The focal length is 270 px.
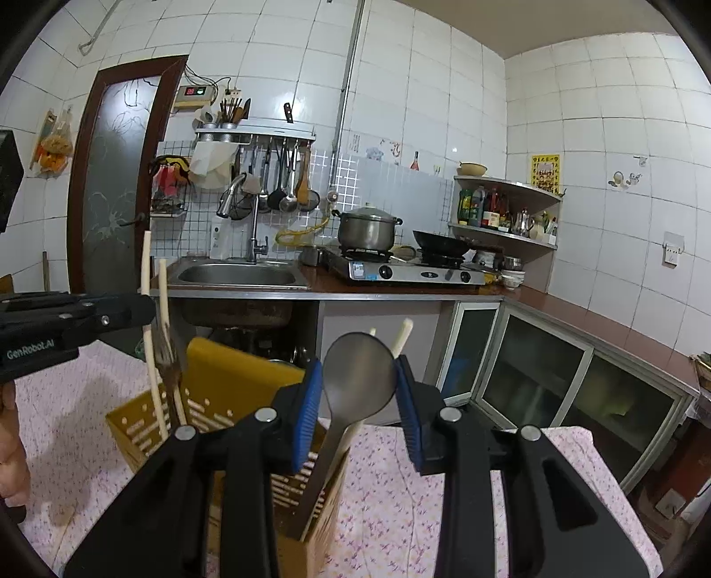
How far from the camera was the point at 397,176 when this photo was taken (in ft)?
4.820

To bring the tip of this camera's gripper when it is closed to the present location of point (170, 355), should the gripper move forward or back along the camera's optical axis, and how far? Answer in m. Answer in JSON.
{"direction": "forward", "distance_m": 0.032}

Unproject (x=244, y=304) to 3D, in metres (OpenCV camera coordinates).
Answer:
(-0.377, 0.042, 0.868)

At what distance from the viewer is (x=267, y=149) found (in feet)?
3.656

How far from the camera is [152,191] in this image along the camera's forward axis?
1.019 metres

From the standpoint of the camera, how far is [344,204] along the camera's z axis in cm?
140.2

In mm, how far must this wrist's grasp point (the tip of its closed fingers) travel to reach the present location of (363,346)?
12

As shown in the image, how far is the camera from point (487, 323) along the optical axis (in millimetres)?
1232

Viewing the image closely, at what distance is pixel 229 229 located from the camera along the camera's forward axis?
1.200 meters

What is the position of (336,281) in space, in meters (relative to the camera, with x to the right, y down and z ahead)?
(-0.075, -0.041, 1.046)

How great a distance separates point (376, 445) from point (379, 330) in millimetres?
786

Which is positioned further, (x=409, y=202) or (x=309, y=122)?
(x=409, y=202)

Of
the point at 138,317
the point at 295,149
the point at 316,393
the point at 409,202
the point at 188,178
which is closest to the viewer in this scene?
the point at 316,393

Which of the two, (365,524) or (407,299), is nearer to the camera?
(365,524)

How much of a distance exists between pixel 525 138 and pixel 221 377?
2.246 metres

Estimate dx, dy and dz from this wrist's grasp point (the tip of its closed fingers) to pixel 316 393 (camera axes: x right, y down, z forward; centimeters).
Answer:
(-1.7, 0.3, -2.8)

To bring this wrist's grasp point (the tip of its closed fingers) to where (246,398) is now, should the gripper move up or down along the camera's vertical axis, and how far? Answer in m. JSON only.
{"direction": "down", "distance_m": 0.032}

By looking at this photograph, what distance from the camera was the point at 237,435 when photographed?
67mm

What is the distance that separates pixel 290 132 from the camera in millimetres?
1105

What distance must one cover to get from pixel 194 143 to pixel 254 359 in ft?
4.498

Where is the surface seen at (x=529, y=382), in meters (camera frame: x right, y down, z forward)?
(0.827, 0.428, 1.065)

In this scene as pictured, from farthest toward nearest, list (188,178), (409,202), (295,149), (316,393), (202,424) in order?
(409,202), (295,149), (188,178), (202,424), (316,393)

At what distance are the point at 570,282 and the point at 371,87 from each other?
1654mm

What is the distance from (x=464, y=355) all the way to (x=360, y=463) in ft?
3.688

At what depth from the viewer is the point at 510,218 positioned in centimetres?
151.9

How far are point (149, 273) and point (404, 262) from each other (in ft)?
4.180

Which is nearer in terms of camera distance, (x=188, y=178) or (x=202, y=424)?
(x=202, y=424)
